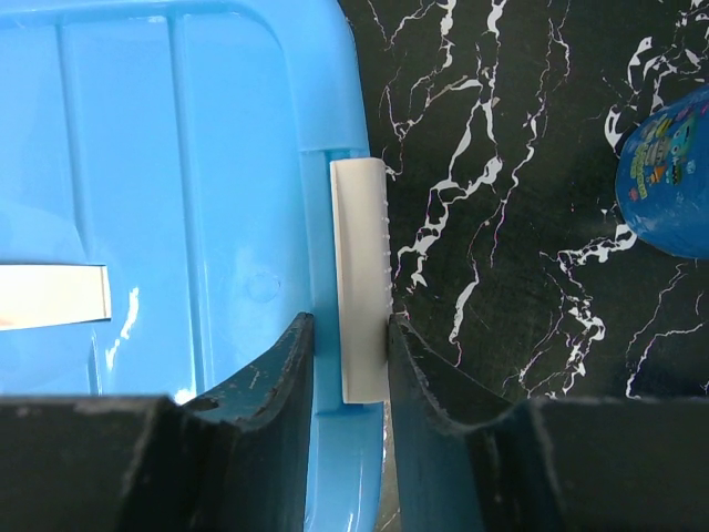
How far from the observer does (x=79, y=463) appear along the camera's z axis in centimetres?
3.1

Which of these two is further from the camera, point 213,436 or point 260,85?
point 260,85

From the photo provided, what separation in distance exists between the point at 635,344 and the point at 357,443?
10.32 inches

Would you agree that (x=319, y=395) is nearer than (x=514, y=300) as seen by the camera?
Yes

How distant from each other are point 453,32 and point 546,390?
0.271m

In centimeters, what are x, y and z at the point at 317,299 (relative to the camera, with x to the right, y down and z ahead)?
(-1.4, 1.0, 14.5)

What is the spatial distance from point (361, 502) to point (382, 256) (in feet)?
0.273

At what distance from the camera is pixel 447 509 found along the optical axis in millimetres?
62

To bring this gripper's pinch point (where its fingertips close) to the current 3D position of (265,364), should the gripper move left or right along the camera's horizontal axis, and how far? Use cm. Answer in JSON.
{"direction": "left", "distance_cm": 2.0}

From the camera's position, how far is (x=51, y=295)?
0.517 ft

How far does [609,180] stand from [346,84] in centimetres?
24.9

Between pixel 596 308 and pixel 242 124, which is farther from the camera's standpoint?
pixel 596 308

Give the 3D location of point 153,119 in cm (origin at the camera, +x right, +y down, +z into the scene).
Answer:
(-7.2, -5.3, 15.1)

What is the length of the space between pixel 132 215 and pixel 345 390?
9.8cm

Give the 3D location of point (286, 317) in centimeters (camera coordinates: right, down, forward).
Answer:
(-2.5, 1.6, 15.0)

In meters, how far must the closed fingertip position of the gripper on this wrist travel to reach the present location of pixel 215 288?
0.051

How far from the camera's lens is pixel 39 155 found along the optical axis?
15.5 centimetres

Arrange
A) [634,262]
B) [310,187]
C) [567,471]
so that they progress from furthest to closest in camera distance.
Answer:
[634,262], [310,187], [567,471]

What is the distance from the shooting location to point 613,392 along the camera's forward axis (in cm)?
31.6

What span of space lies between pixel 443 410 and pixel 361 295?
76 millimetres

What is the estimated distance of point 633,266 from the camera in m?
0.309

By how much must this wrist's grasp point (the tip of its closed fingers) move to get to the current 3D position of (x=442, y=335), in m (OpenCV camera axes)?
(0.064, 0.029, 0.176)

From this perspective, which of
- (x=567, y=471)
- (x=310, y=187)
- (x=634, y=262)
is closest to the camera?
(x=567, y=471)

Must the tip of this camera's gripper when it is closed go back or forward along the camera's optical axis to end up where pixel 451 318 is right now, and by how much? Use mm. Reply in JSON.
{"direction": "forward", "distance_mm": 175}

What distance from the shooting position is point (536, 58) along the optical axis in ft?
1.007

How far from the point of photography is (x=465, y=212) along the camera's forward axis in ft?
1.044

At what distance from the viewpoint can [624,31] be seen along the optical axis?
0.300 meters
